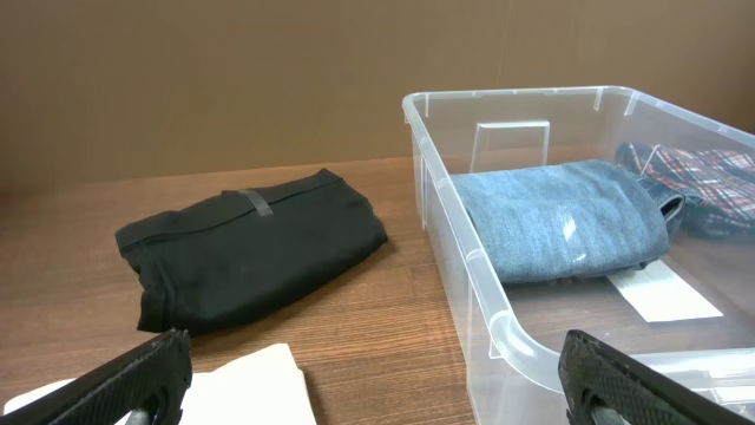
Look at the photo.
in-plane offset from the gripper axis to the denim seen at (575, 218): right: 178 millimetres, down: 84 millimetres
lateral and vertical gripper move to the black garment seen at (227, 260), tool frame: left: 136 millimetres, down: 117 millimetres
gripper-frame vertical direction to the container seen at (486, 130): down
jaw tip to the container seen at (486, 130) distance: 416 millimetres
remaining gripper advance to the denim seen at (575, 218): 238 millimetres
